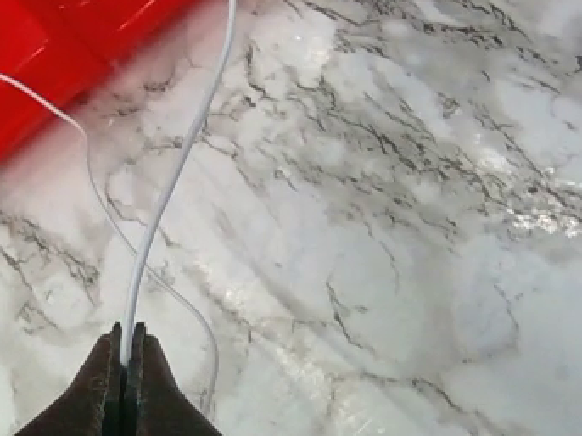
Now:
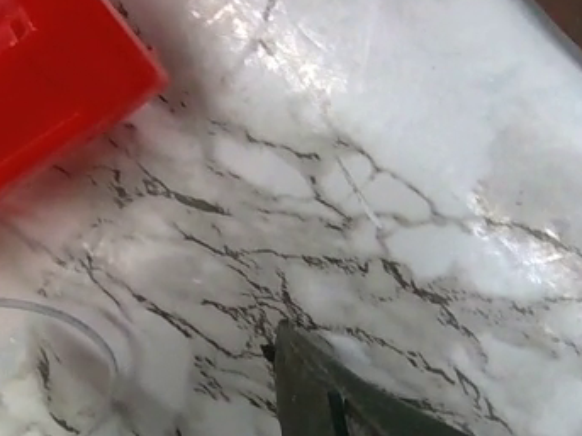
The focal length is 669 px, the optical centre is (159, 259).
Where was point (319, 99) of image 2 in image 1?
out of view
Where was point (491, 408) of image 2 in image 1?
[512, 23]
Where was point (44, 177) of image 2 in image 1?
out of view
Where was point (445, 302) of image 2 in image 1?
out of view
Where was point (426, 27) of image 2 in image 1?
out of view
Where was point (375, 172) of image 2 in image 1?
out of view
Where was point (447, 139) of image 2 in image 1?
out of view
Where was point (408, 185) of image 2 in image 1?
out of view
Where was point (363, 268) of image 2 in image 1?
out of view
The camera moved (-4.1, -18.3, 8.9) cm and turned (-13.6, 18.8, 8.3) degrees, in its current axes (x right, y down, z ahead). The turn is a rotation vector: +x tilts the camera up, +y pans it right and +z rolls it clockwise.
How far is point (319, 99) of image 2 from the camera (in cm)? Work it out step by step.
Same point in image 1: out of view, so can't triangulate
Depth by eye ≈ 14.3 cm
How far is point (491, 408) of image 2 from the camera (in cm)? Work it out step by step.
Same point in image 1: (512, 23)
Lens distortion: small
With the camera's turn undone = (512, 23) rotated by (13.6, -18.8, -8.3) degrees = (242, -174)
Parallax in y = -174 - 408 = -582 px
Pixels from centre = -174 - 259 = -433 px
Depth = (focal length × move down - pixels from centre × move ahead) / parallax = (669 × (-18.3) - (-433) × 8.9) / (-582) = (-12242.7 - (-3853.7)) / (-582) = -8389 / (-582) = 14.4 cm
